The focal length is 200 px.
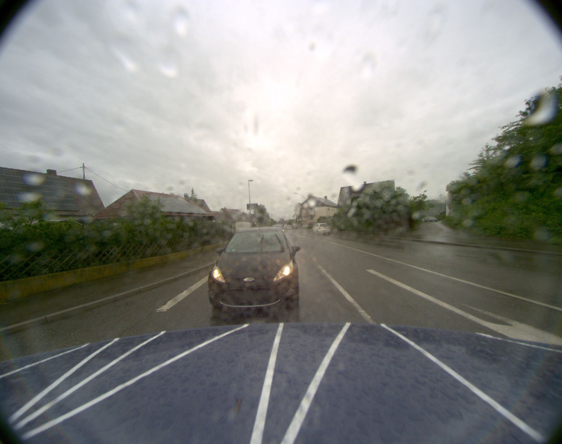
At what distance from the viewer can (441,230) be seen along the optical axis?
18203 mm

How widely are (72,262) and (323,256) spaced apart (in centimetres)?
894

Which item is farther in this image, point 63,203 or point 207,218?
point 63,203

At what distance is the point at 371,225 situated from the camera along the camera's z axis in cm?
2225

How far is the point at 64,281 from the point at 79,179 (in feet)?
93.4

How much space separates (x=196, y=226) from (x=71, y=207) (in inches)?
840

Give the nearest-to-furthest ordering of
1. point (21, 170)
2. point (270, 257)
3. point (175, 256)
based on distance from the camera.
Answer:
1. point (270, 257)
2. point (175, 256)
3. point (21, 170)

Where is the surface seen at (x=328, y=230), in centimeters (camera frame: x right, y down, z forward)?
(576, 85, 2451)

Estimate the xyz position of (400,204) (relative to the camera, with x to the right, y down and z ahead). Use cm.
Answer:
(1179, -196, 1963)

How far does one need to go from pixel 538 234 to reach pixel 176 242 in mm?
17727

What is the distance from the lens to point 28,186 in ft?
65.7

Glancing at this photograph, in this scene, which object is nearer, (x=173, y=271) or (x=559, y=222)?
(x=173, y=271)

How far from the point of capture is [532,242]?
32.9 ft

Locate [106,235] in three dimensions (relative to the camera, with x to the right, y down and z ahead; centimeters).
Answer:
(-540, 35, 606)

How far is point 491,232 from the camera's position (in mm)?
12497

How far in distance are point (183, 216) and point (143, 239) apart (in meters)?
10.4

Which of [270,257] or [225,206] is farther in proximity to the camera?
[225,206]

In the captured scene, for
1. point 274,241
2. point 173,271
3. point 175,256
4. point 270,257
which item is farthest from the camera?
point 175,256

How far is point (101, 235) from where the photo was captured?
19.8 feet

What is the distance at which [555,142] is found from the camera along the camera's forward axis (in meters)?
9.59

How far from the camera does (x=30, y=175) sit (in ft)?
68.6

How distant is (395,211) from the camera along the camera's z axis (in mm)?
19945

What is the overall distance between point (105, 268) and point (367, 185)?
41551 millimetres
